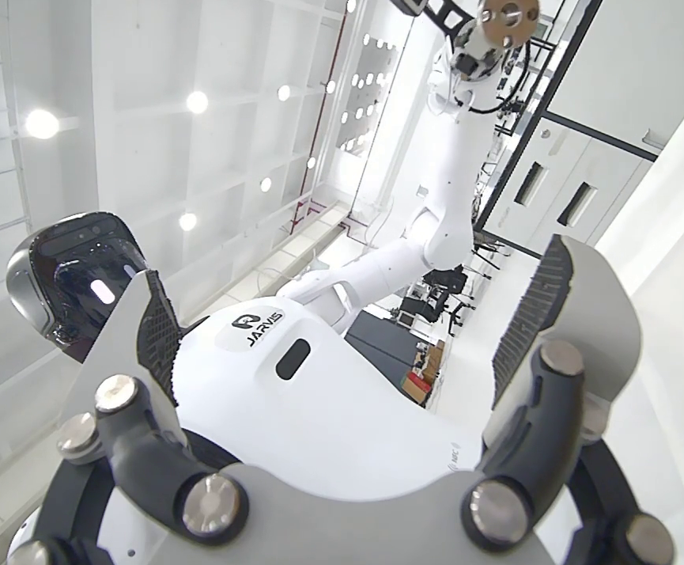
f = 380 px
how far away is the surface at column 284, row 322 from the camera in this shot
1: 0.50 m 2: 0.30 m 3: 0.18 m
1: 0.50 m
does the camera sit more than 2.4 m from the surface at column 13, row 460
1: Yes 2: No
1: Yes
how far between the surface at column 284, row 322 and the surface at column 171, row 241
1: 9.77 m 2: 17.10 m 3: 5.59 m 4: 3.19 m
3: 5.59 m
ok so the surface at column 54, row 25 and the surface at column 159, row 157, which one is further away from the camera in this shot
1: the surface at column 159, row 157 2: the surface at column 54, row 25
1: the surface at column 159, row 157
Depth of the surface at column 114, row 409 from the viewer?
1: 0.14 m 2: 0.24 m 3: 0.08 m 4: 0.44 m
3: 0.08 m
